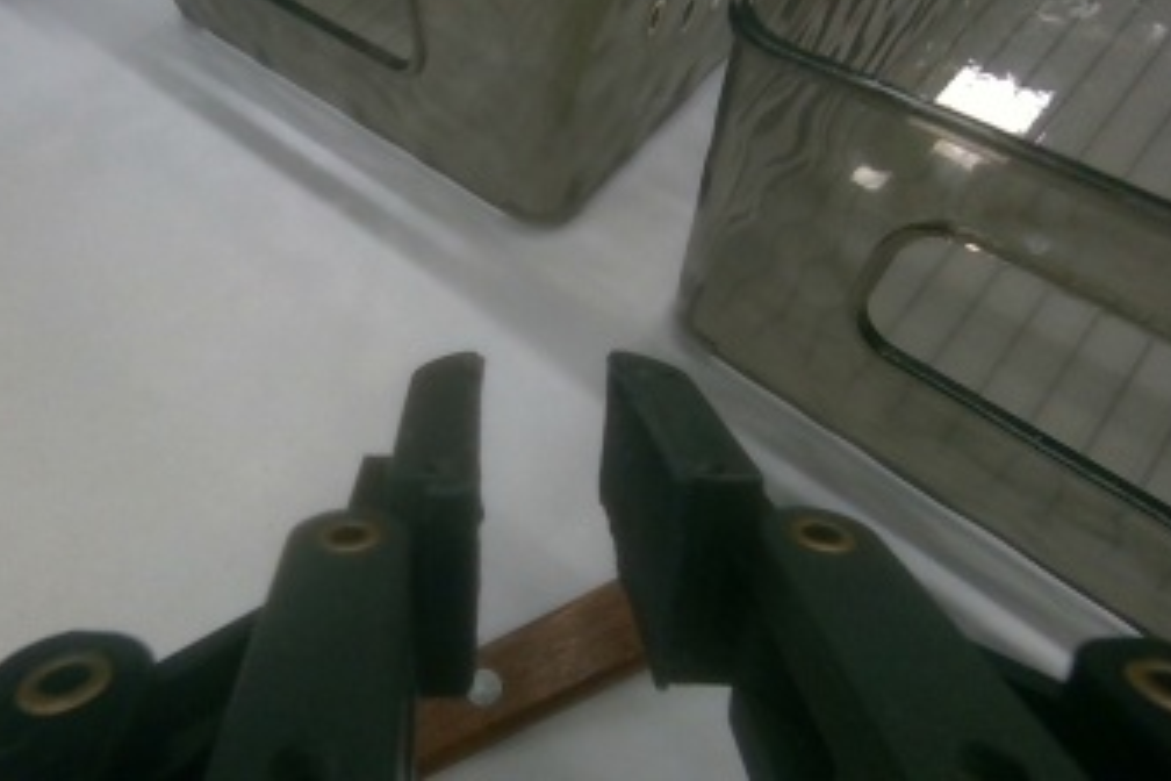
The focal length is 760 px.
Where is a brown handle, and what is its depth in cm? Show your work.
Pixel: (559, 660)
Opposite edges: (500, 640), (540, 718)
Size in pixels = √((540 - 500)² + (718 - 640)²) = 88 px
Physical size ≈ 1.4 cm
Distance = focal length · physical size / size in pixels = 760 · 1.4 / 88 = 12.1 cm
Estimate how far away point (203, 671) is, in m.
0.06
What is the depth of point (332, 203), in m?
0.19
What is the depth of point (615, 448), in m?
0.10
